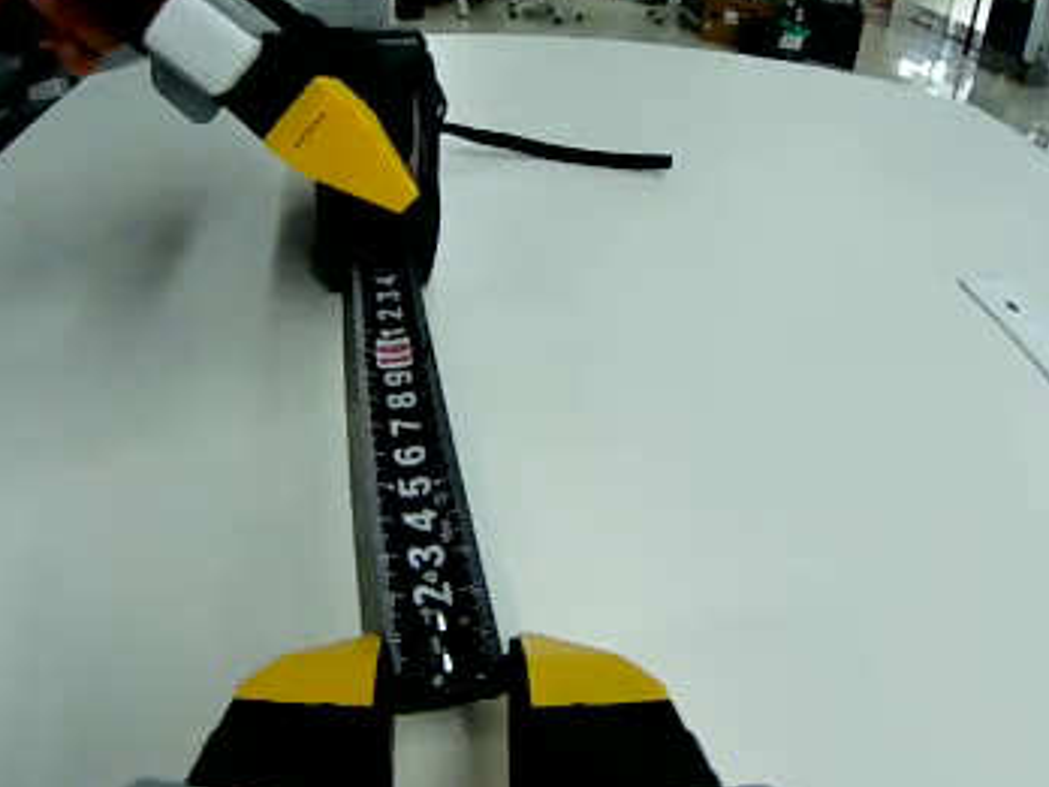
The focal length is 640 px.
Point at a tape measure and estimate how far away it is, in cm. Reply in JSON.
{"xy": [426, 595], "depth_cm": 12.1}
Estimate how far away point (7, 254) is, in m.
0.254
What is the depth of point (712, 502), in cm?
16.6
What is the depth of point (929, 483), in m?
0.168
